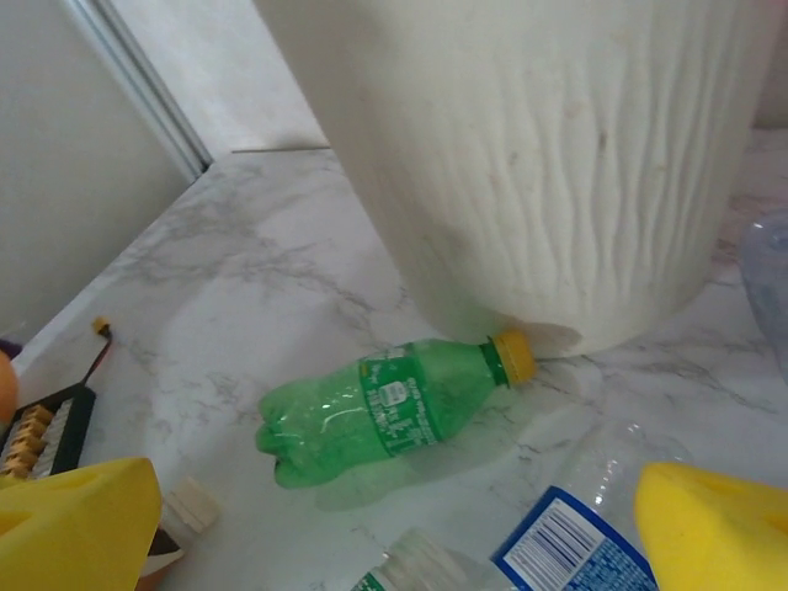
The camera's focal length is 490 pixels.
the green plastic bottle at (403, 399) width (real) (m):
0.054
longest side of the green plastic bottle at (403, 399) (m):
0.159
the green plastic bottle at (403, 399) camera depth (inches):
10.0
